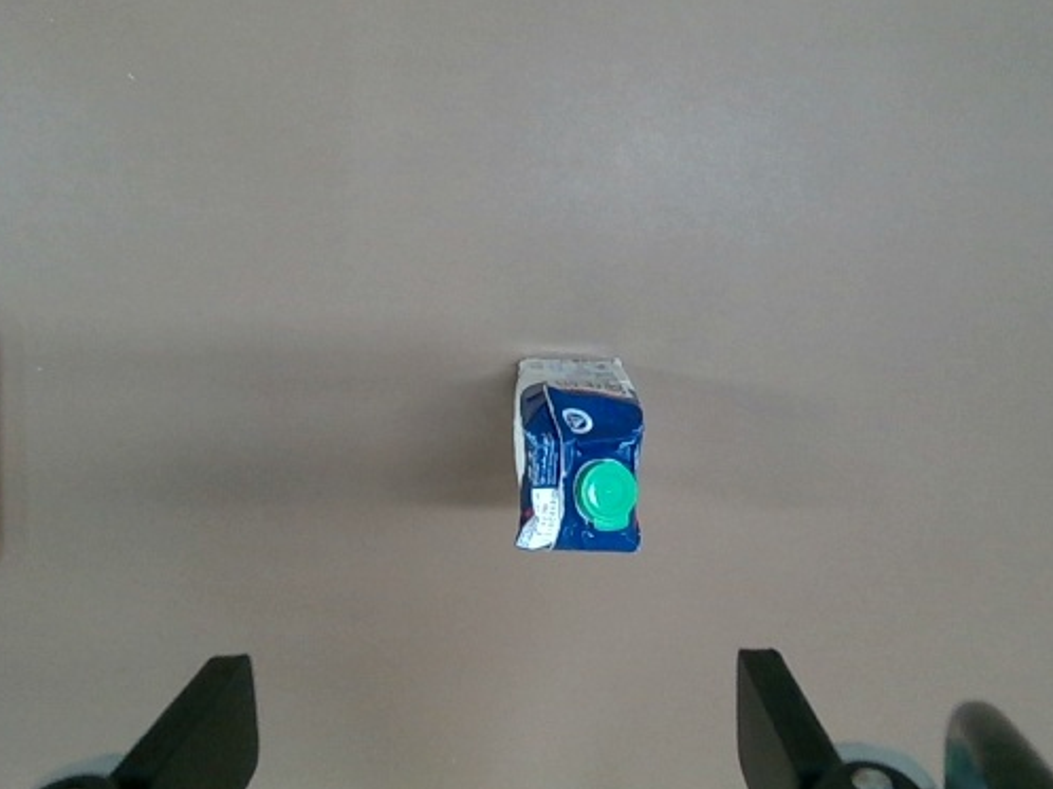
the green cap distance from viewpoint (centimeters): 42.0
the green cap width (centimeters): 3.2
